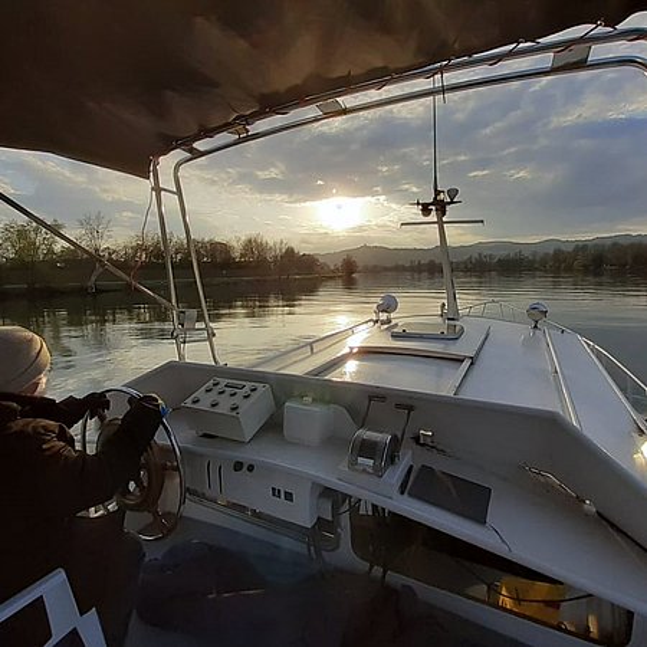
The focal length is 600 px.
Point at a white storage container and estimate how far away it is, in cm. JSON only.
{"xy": [306, 421], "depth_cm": 211.1}
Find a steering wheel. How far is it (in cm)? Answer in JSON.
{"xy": [150, 479], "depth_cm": 199.5}
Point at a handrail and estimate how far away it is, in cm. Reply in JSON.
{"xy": [312, 345], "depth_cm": 381.8}
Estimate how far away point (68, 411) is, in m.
1.856
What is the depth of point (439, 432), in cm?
208.5
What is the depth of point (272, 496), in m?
2.061
